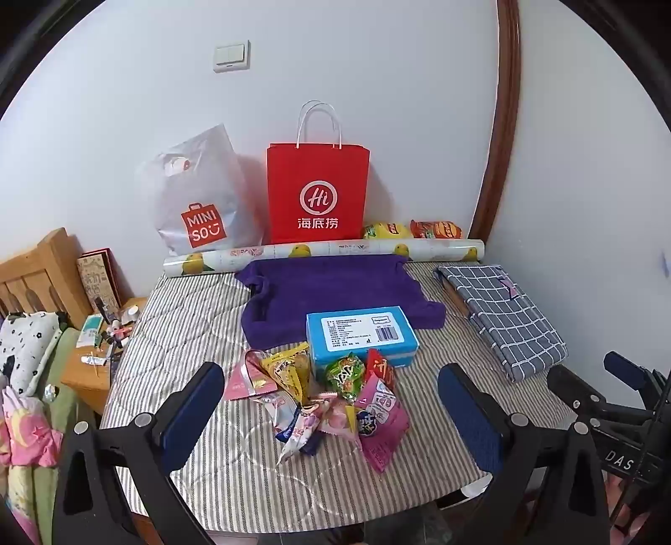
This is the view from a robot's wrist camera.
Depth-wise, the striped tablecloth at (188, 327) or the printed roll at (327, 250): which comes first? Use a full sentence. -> When the striped tablecloth at (188, 327) and the printed roll at (327, 250) are compared by distance to the camera, the closer is the striped tablecloth.
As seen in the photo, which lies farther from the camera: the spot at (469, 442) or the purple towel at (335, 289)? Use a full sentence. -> Between the purple towel at (335, 289) and the spot at (469, 442), the one that lies farther from the camera is the purple towel at (335, 289).
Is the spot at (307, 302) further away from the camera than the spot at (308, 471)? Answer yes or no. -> Yes
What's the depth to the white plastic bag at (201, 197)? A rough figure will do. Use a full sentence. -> Relative to the camera, the white plastic bag at (201, 197) sits at a depth of 468 mm.
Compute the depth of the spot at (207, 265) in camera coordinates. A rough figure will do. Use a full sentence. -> Looking through the camera, the spot at (207, 265) is about 534 mm away.
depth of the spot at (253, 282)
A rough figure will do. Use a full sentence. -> The spot at (253, 282) sits 489 mm from the camera.
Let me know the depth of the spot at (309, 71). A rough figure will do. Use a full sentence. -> Measured from the camera, the spot at (309, 71) is 452 mm away.
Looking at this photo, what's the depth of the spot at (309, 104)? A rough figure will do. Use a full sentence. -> The spot at (309, 104) is at a depth of 510 mm.
